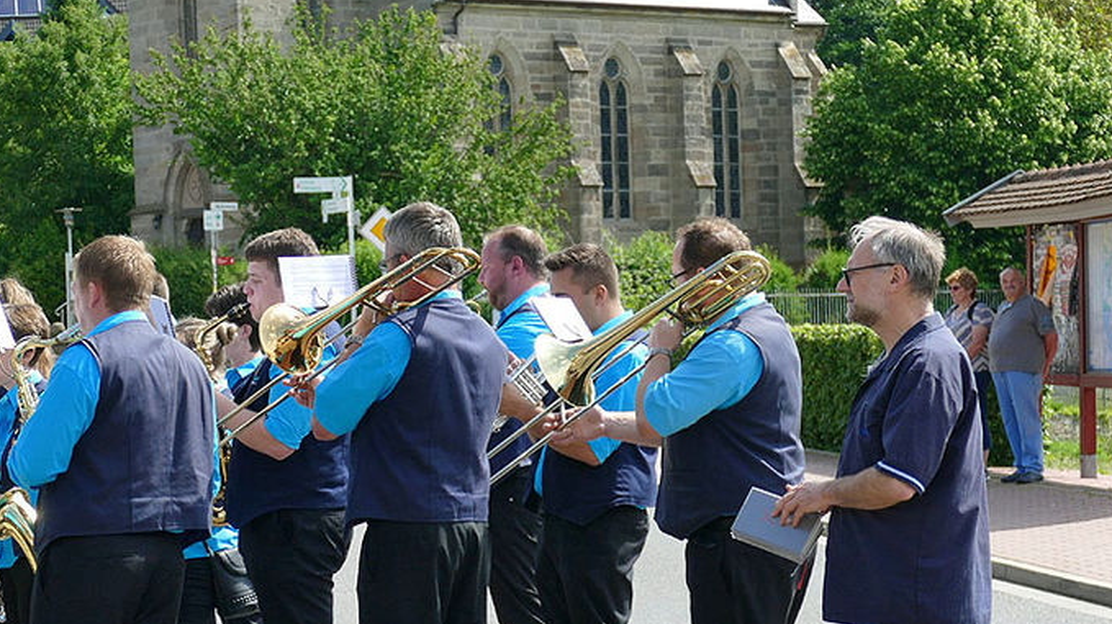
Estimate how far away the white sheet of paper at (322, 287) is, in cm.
743.4
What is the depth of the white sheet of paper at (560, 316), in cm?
737.9
